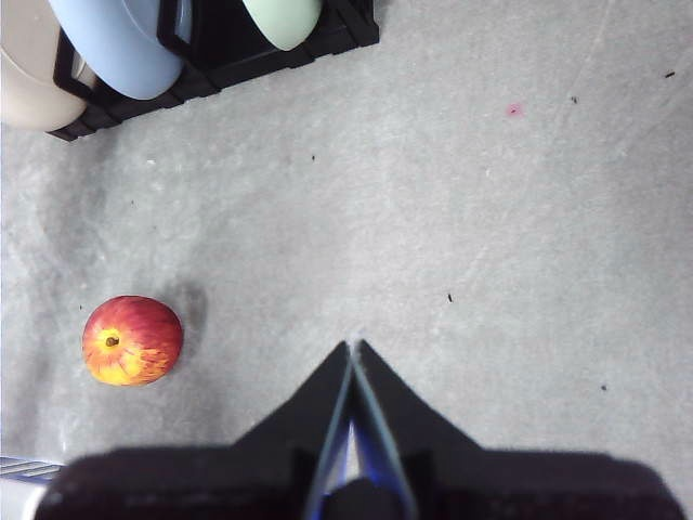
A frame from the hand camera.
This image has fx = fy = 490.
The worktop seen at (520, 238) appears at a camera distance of 31 cm.
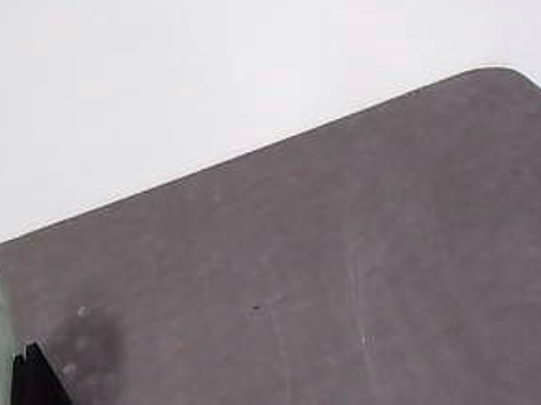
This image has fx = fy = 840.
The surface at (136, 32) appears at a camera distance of 89 cm.
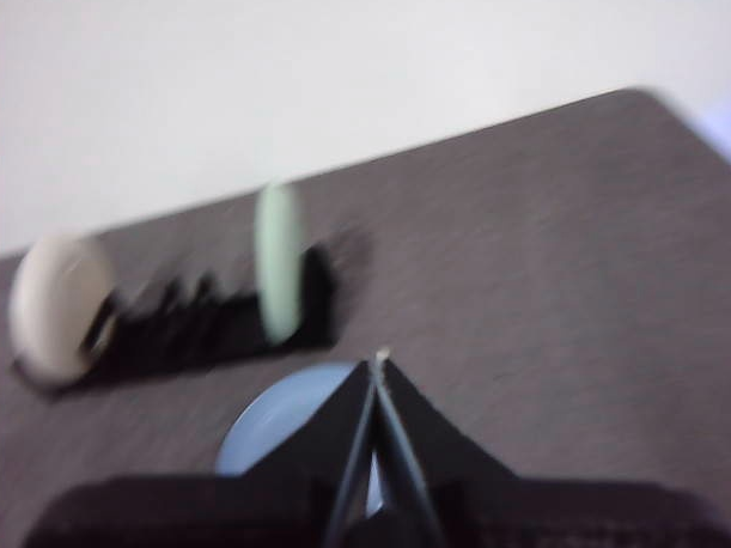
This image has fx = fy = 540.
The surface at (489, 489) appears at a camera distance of 6 cm.
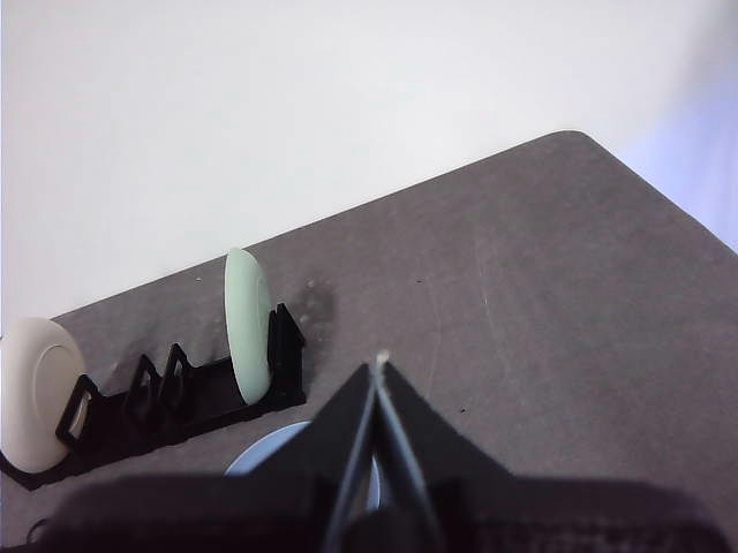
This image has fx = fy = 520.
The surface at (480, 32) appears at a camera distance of 83 cm.
